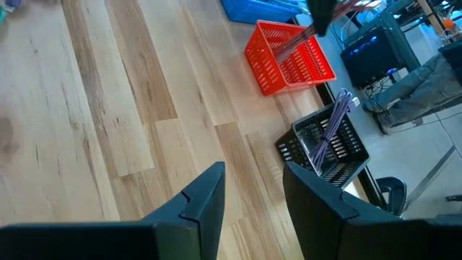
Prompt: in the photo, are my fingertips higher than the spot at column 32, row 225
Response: Yep.

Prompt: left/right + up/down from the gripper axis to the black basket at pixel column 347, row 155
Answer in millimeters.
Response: Move 189 millimeters to the right and 133 millimeters down.

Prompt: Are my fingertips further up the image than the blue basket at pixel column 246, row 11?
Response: Nope.

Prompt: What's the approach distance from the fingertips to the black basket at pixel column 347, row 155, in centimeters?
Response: Estimated 27.8 centimeters.

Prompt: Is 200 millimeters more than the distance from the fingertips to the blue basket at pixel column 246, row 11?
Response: nope

